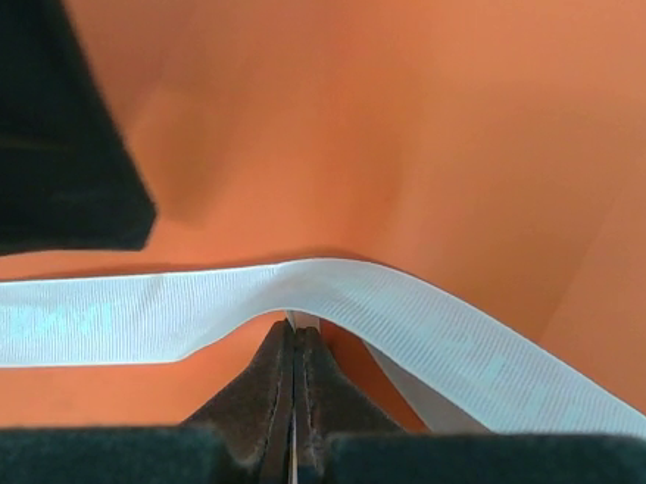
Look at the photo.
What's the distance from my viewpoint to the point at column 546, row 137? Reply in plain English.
Roughly 151 mm.
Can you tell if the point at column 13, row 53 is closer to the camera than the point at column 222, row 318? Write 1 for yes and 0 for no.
1
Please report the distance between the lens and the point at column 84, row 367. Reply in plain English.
About 161 mm from the camera.
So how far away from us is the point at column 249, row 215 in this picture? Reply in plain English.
Looks like 168 mm.
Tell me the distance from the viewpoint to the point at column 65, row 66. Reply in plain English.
Maybe 106 mm.
